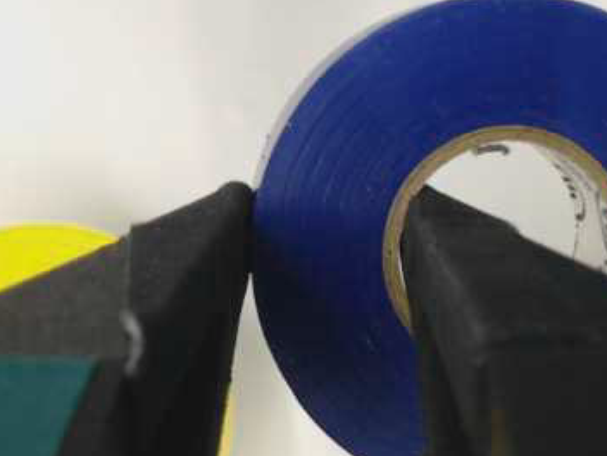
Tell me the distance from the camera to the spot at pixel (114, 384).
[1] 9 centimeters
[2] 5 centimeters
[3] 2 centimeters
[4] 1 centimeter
1
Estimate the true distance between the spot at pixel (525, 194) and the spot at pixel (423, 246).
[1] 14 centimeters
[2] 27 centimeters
1
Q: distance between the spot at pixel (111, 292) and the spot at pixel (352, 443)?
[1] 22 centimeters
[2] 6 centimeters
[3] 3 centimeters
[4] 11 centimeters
2
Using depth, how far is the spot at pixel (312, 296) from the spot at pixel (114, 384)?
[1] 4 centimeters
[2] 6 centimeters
2
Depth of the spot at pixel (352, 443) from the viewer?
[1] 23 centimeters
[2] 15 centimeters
2
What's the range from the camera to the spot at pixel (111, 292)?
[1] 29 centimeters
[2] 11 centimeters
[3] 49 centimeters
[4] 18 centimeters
2
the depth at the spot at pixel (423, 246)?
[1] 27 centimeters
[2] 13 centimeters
2
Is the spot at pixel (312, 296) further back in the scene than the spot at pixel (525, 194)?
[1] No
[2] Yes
1
